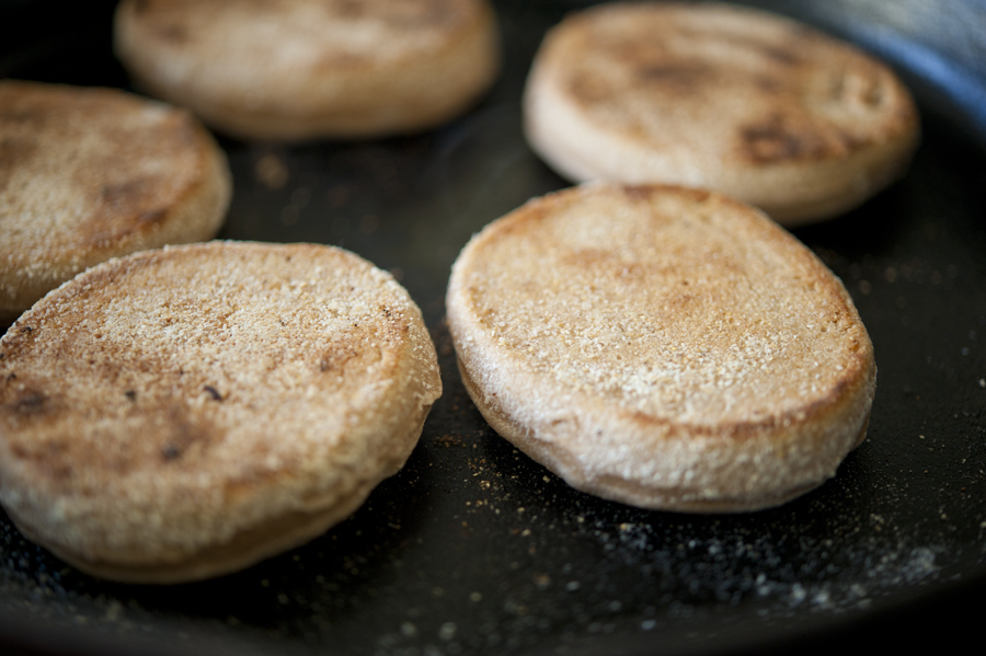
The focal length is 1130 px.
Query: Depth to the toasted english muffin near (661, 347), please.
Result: 22.4 cm
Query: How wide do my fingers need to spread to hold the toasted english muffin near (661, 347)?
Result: 8.7 cm
